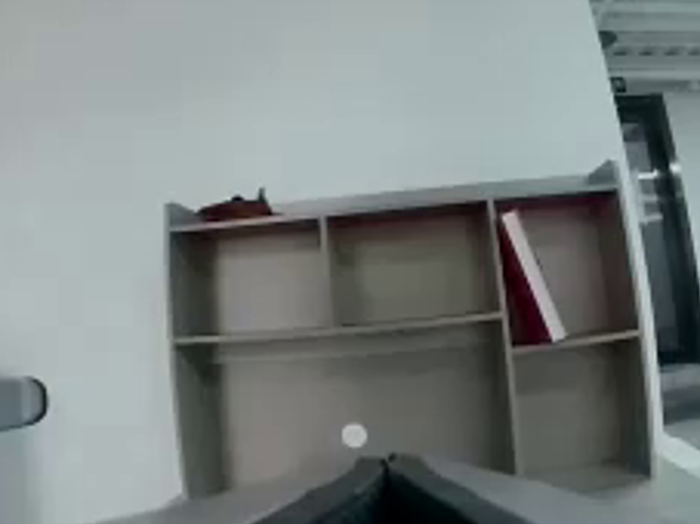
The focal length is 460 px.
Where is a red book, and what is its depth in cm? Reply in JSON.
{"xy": [528, 272], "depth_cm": 77.6}
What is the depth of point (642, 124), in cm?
390.5
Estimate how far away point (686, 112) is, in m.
3.799
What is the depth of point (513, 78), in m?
1.026
